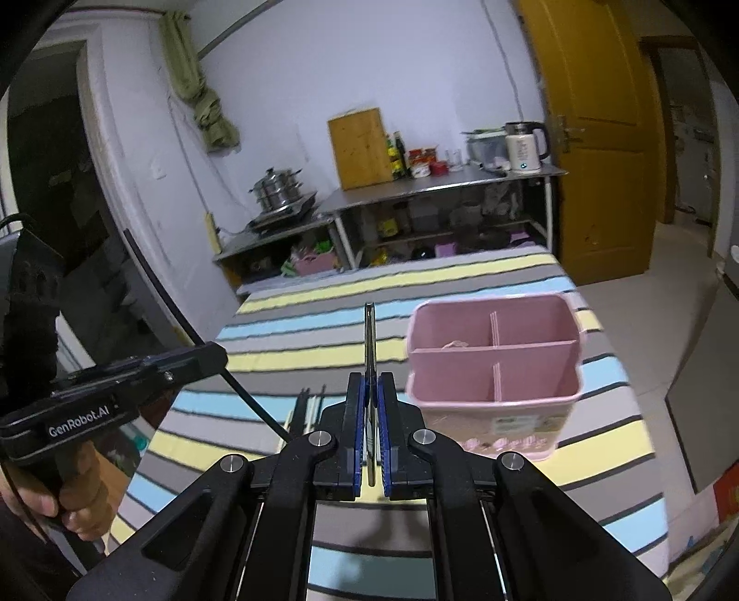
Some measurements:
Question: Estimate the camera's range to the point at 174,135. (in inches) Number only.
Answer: 42.5

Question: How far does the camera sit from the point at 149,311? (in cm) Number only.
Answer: 171.8

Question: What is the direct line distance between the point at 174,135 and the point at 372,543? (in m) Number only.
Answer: 1.823

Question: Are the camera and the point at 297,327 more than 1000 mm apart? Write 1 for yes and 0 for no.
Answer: 0

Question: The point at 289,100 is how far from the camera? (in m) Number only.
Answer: 1.302

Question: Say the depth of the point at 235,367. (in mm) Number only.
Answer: 501

